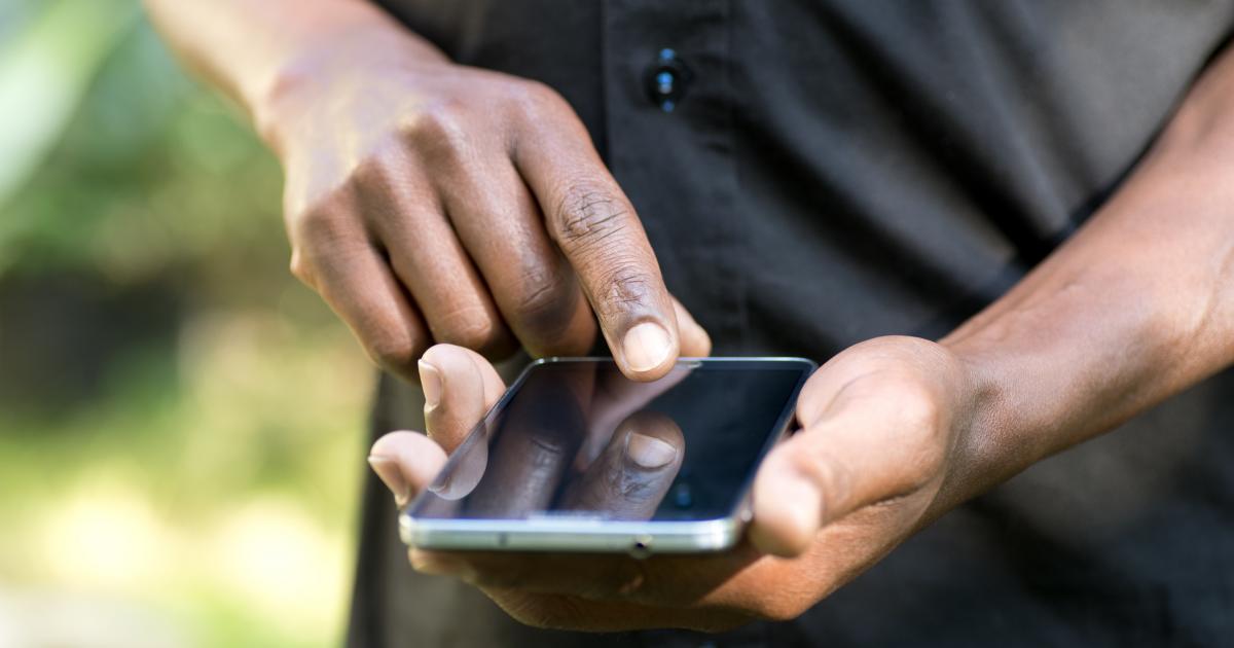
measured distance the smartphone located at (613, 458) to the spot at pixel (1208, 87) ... 7 in
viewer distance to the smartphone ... 14 in
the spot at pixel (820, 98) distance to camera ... 17 in
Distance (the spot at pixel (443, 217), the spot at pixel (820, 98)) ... 4 in
